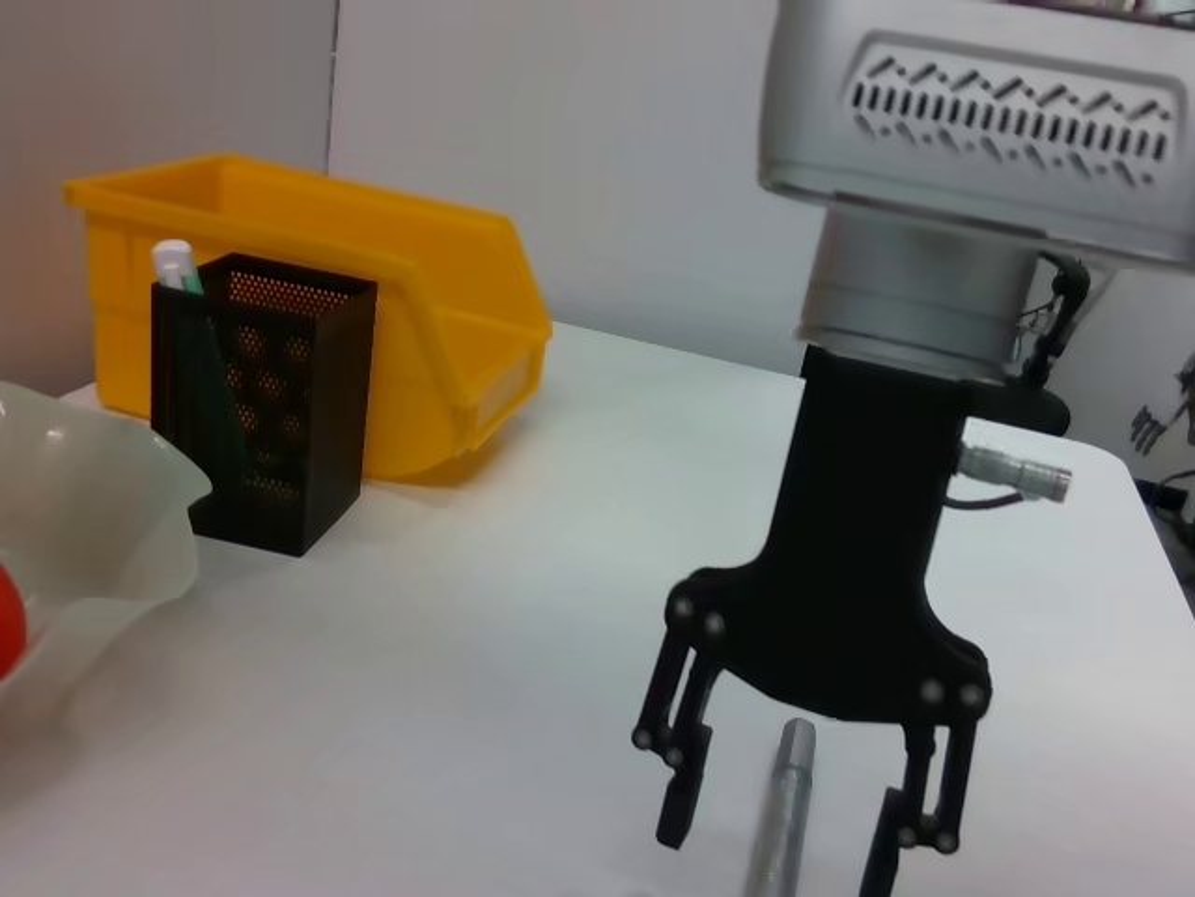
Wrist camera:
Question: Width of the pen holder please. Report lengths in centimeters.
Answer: Around 9.5 cm

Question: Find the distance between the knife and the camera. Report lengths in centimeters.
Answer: Around 36.8 cm

